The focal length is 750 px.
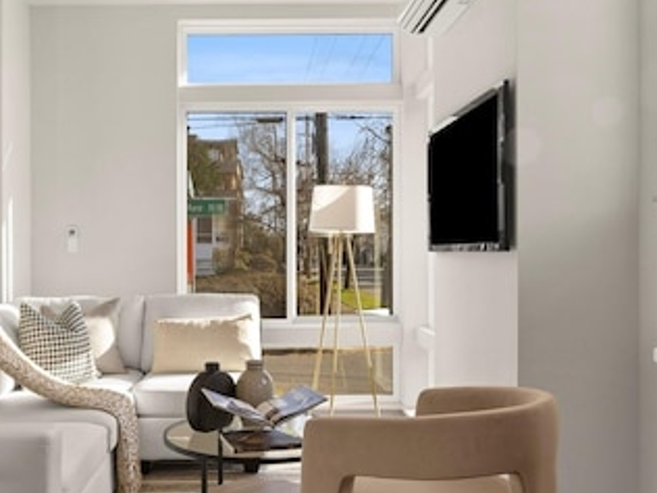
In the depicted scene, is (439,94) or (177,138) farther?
(177,138)

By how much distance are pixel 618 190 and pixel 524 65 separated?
0.59 meters

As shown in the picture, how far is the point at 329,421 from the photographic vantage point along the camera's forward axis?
170 cm

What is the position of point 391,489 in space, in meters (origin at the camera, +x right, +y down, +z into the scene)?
(0.16, 0.62, 1.93)

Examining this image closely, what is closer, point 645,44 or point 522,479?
point 522,479

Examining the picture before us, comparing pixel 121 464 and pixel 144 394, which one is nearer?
pixel 121 464

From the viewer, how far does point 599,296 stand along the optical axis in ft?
9.75

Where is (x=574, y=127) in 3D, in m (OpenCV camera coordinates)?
(0.91, -0.44, 2.98)

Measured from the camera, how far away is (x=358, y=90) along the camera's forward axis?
5140 mm

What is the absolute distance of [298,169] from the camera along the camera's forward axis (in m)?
5.14

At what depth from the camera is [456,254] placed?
3.81 meters

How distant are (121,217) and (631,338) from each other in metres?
3.18

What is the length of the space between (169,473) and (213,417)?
0.99 metres

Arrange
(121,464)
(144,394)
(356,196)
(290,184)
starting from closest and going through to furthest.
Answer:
(121,464)
(144,394)
(356,196)
(290,184)

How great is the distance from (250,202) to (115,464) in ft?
8.07

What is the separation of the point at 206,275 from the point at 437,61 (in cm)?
203

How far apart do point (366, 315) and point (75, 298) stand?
1.92 m

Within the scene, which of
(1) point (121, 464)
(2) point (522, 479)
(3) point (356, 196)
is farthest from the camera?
(3) point (356, 196)

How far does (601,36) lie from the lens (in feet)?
9.87

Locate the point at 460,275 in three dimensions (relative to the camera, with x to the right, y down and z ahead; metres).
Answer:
(0.62, 0.15, 3.73)

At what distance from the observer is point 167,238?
491 cm

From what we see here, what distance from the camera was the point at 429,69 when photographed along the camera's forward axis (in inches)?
182

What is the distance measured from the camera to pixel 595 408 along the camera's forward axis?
2.98 m
